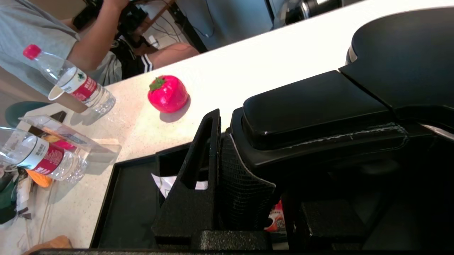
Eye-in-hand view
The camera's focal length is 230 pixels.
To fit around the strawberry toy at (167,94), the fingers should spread 7.8 centimeters.
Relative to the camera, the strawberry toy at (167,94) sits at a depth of 43.8 centimeters.
